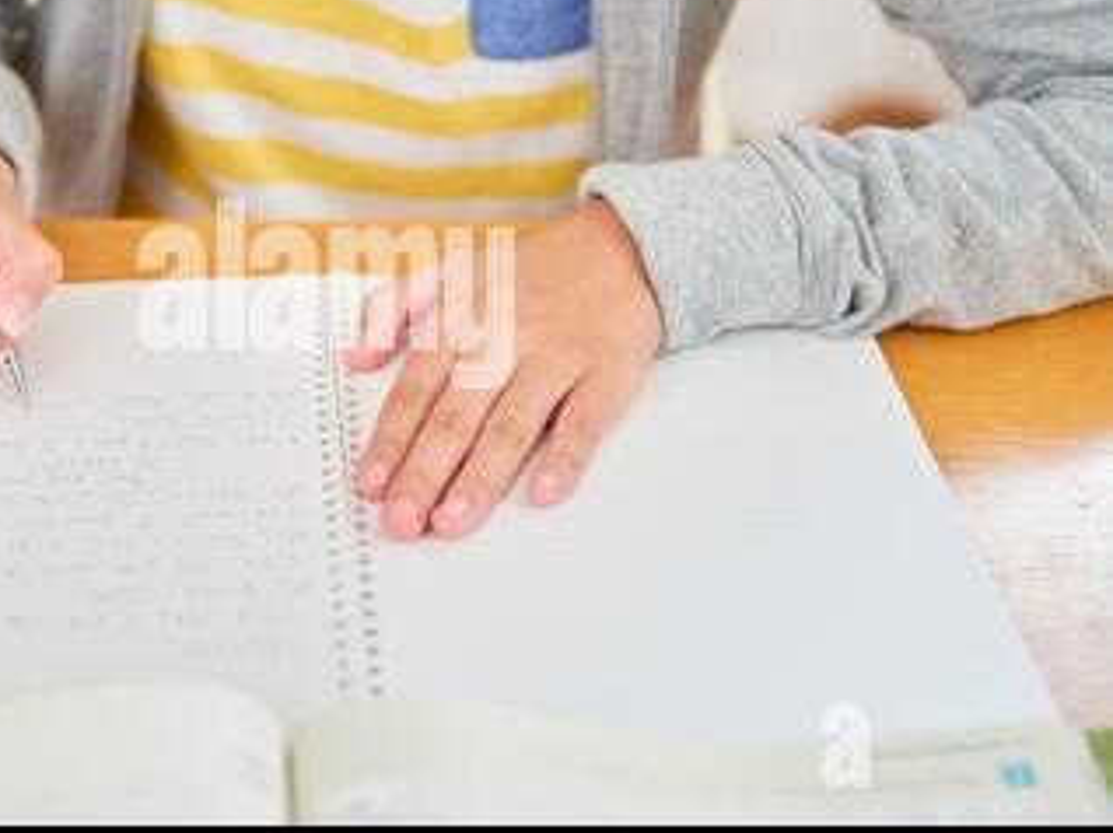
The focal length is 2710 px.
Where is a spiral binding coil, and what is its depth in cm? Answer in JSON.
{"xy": [348, 516], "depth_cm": 83.8}
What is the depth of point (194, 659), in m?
0.782
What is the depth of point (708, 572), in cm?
80.9
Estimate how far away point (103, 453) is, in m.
0.862
